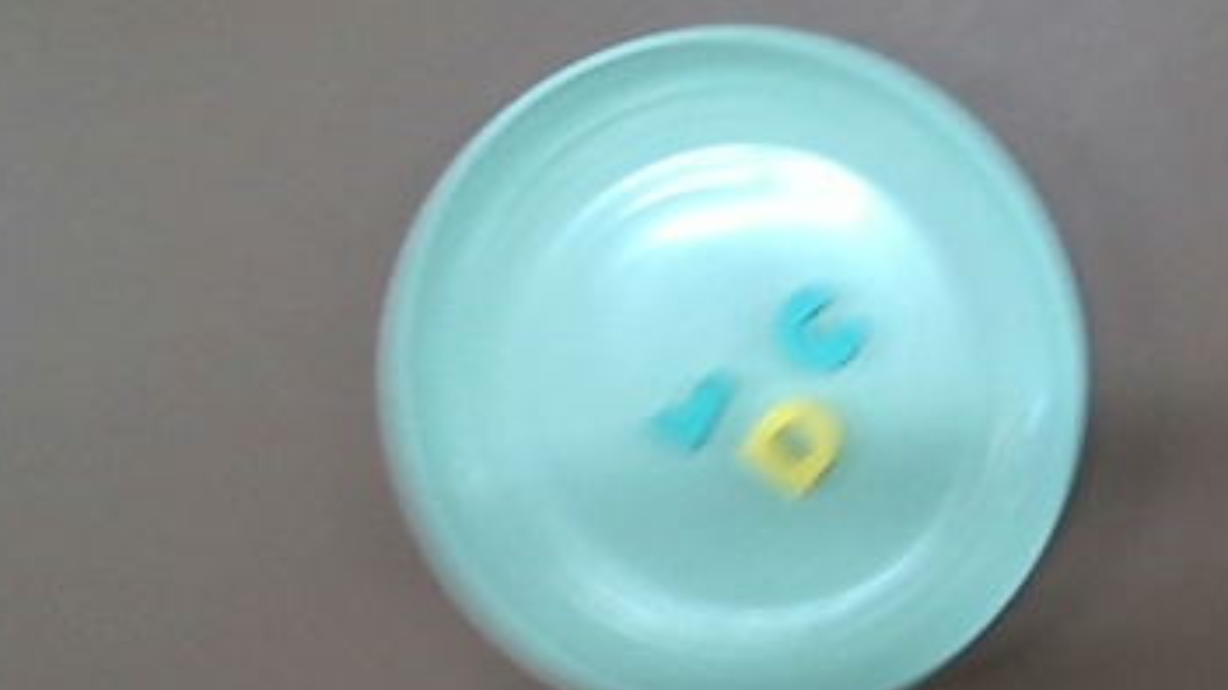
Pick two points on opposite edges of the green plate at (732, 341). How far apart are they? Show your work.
Physical size ~ 19.5 cm
Edge pixels: (379, 380), (1082, 380)
Size in the image = 1082 - 379 = 703 px
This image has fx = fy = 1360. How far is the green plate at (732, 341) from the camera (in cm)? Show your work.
Depth = focal length * physical size / size in the image = 1360 * 19.5 / 703 = 37.7 cm
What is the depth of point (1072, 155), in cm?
37.9
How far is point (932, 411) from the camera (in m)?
0.385
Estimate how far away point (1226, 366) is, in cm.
38.6
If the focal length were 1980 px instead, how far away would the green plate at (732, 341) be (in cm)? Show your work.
Depth = focal length * physical size / size in the image = 1980 * 19.5 / 703 = 54.9 cm
